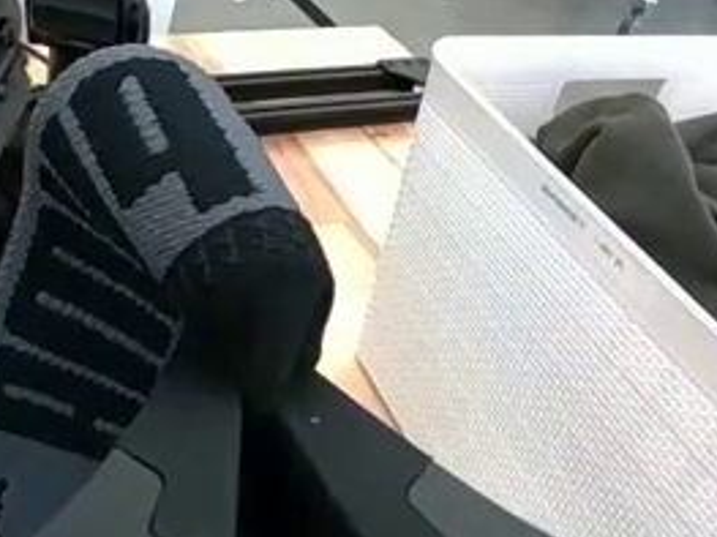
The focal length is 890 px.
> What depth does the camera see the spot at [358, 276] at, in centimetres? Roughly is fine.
About 67 cm from the camera.
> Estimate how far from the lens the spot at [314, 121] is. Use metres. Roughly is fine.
The spot at [314, 121] sits about 0.81 m away.
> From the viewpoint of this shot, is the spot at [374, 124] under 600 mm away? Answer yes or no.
No.
